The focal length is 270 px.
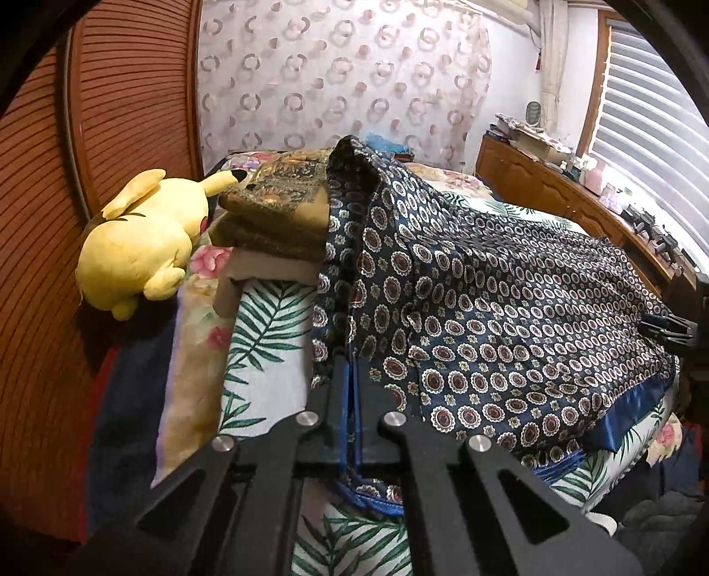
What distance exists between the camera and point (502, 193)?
181.0cm

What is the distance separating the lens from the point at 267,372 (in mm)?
164

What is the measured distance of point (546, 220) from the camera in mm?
433

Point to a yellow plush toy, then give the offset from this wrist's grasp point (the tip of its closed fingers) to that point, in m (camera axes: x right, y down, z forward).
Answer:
[142,239], offset (-0.363, -0.129, 0.233)

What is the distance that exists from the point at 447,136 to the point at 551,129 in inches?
36.21

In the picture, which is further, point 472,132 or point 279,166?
point 472,132

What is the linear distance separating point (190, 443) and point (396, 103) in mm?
2217

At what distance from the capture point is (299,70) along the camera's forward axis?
139.5 centimetres

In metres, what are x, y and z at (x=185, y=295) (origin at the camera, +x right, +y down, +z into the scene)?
(-0.330, 0.002, 0.470)

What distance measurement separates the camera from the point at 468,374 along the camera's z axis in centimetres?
17.5

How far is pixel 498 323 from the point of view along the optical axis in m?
0.213

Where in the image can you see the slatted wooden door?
[133, 111]

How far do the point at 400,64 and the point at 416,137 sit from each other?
24.64 inches

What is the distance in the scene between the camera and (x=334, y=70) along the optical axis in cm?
143.5

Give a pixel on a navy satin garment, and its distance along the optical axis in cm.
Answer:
[510, 310], 22.7 cm

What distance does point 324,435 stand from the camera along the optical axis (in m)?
0.073

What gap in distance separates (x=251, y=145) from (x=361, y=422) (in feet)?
7.056

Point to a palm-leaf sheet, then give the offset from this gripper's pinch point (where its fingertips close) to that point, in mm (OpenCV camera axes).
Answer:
(266, 337), offset (-59, -5, 52)

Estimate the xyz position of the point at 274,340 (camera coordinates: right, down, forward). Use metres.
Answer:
(-0.054, 0.032, 0.181)

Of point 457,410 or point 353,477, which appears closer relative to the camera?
point 353,477

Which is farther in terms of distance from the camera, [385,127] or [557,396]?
[385,127]
